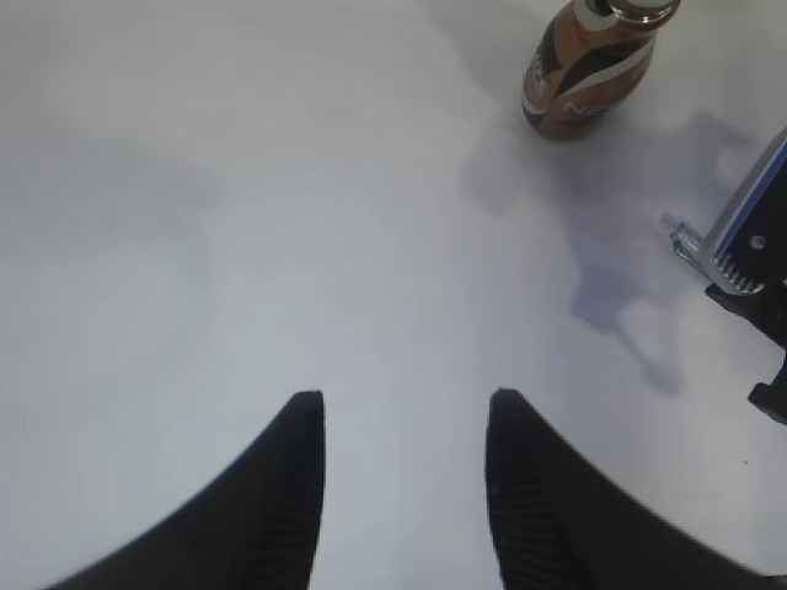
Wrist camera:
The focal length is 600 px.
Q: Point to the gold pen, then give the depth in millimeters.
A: not found
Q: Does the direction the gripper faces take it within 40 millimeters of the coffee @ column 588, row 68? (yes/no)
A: no
